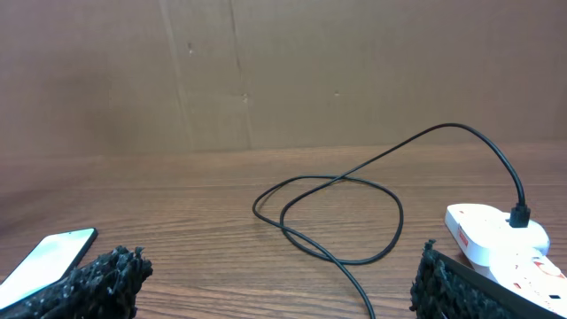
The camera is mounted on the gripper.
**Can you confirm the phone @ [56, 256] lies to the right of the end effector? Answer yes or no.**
no

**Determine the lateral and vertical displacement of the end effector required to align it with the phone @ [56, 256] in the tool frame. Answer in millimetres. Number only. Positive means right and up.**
[-297, -202]

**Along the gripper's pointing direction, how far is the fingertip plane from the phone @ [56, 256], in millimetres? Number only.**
213

